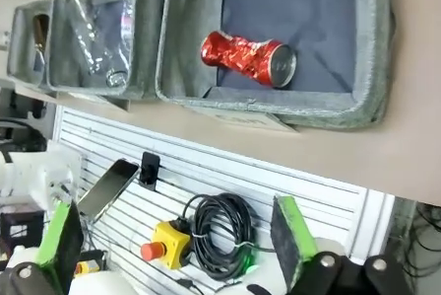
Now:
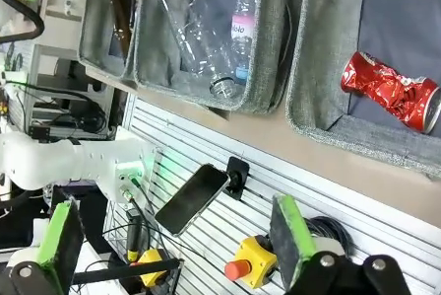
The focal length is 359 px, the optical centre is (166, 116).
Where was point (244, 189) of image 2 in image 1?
[157, 180]
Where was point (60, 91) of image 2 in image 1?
[1, 119]
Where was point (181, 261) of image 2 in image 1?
[105, 253]
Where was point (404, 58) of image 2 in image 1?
[260, 29]
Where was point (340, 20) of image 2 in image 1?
[206, 8]
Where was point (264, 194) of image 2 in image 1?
[175, 182]
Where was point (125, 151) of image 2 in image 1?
[53, 160]
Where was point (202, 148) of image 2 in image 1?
[120, 149]
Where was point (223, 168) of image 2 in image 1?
[137, 162]
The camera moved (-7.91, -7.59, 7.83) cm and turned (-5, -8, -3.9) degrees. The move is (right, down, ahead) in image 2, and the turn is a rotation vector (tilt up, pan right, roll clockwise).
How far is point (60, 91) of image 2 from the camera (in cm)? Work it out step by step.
Same point in image 1: (1, 119)
Lens distortion: too large to triangulate
Depth ≈ 240.5 cm
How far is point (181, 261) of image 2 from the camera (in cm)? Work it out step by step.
Same point in image 1: (105, 253)
Lens distortion: too large to triangulate
Depth ≈ 72.3 cm
